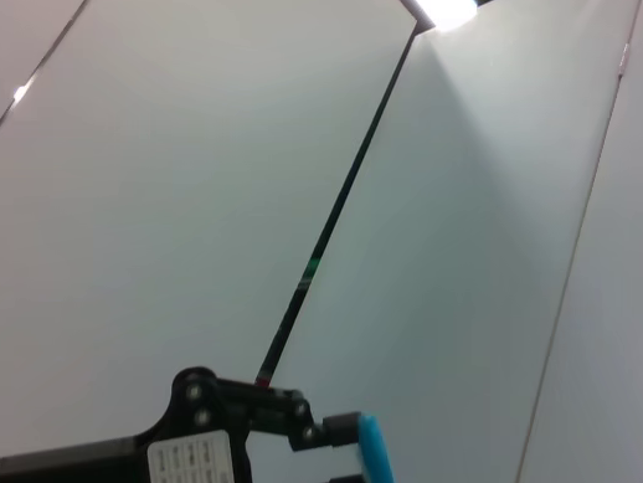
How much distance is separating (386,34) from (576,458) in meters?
0.69

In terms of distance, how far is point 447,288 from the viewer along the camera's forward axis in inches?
30.98

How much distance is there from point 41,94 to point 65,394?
0.994 feet

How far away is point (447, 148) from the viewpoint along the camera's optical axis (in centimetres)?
90.6

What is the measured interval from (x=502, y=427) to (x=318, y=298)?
13.65 inches

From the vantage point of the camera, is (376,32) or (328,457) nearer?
(328,457)

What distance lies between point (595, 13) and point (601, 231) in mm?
275

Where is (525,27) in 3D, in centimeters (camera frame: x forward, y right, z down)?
(89.6, 24.2, -25.3)

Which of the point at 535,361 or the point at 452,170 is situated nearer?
the point at 535,361

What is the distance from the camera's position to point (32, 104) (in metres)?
0.77

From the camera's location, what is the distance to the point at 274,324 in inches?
36.17

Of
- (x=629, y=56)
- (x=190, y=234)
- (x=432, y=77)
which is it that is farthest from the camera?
(x=432, y=77)

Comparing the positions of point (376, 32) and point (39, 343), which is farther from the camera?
point (376, 32)

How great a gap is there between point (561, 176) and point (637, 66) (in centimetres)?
12.4

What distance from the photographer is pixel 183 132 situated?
0.87 m

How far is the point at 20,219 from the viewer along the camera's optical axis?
75.1 centimetres

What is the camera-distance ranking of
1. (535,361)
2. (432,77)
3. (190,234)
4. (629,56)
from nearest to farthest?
(535,361), (629,56), (190,234), (432,77)

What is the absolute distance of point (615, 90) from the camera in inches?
28.77

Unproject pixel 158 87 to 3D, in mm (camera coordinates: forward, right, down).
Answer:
(856, -183, -173)

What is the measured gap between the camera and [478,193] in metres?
0.82

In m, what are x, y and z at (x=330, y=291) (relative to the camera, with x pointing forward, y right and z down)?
(0.938, 0.012, 0.062)

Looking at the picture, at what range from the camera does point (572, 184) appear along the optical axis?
2.362 ft

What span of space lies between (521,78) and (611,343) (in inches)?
14.49
